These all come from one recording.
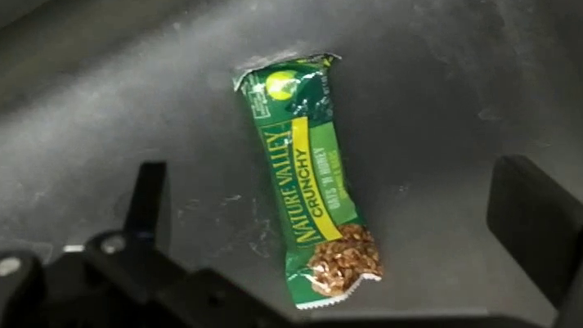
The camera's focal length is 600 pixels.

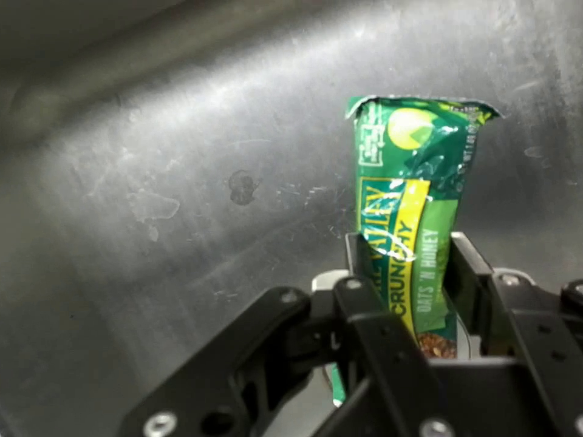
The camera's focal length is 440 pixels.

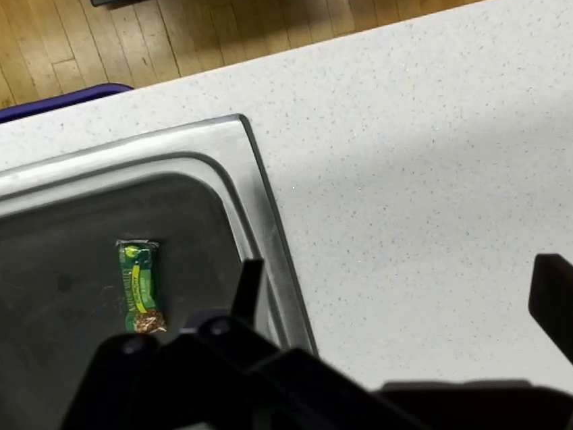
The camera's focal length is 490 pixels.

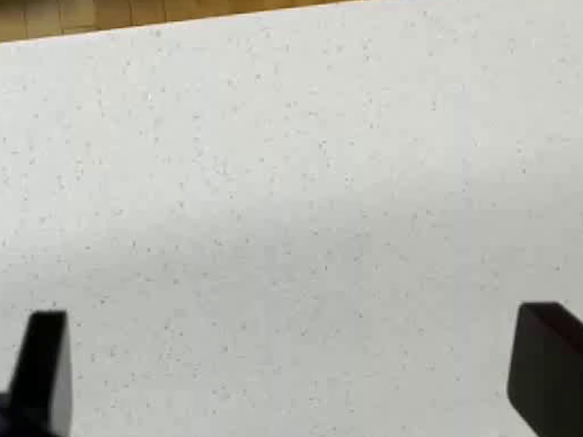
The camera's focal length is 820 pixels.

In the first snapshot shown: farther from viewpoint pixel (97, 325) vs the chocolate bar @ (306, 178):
The chocolate bar @ (306, 178).
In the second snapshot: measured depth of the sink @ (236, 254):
32.5 cm.
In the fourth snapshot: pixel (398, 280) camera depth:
61.5 cm.
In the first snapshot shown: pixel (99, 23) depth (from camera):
28.3 cm.
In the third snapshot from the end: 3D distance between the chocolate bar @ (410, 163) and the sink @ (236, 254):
20.3 cm.
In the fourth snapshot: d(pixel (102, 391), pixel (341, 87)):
25.9 cm.
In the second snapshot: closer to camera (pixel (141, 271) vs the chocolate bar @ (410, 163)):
The chocolate bar @ (410, 163).
